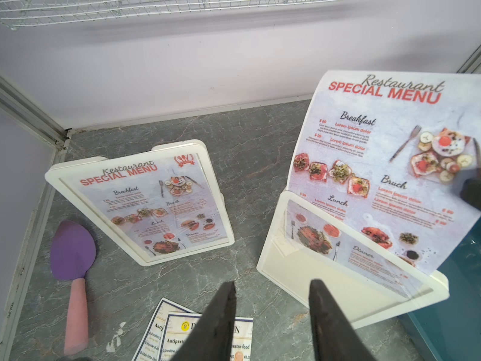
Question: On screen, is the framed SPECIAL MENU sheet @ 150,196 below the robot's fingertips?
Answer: no

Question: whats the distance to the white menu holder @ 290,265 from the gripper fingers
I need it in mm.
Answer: 205mm

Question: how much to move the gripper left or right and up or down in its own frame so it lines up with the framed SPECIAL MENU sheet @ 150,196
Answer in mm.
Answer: left 152mm; down 50mm

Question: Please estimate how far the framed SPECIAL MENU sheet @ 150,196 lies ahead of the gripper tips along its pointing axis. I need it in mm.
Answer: 161mm

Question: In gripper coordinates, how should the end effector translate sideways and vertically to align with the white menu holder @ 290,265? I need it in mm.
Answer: right 32mm; down 145mm

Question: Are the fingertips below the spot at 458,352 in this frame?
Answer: no

